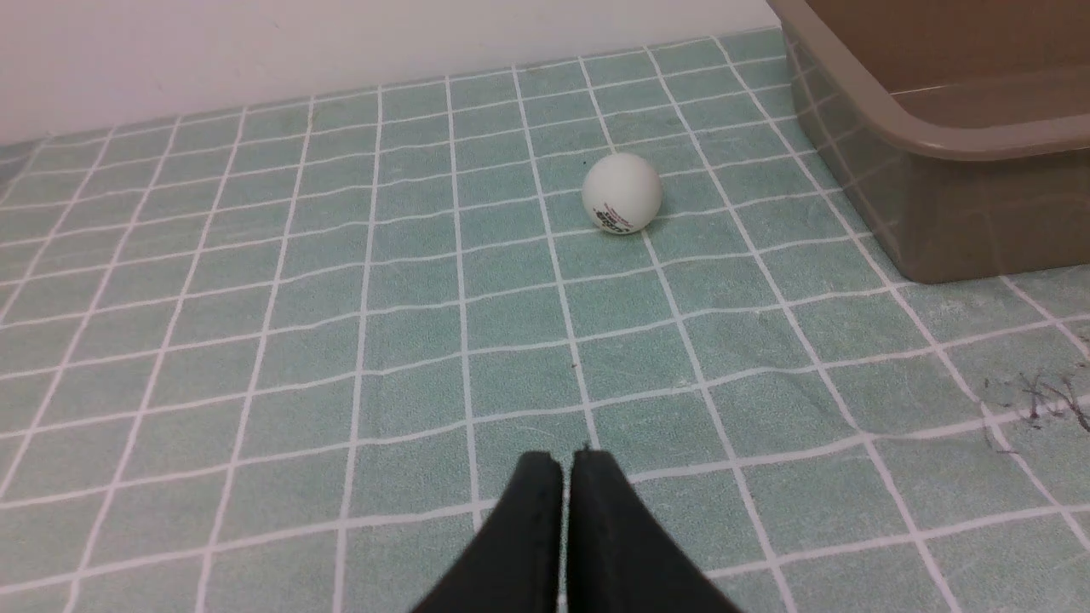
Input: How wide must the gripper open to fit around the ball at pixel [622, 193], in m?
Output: I'd say 0.037 metres.
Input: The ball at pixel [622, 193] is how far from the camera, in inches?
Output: Roughly 13.8 inches.
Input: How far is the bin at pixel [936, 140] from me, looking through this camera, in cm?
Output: About 24.6 centimetres.
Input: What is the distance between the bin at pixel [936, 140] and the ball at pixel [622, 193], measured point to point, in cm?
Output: My estimate is 13.8 centimetres.
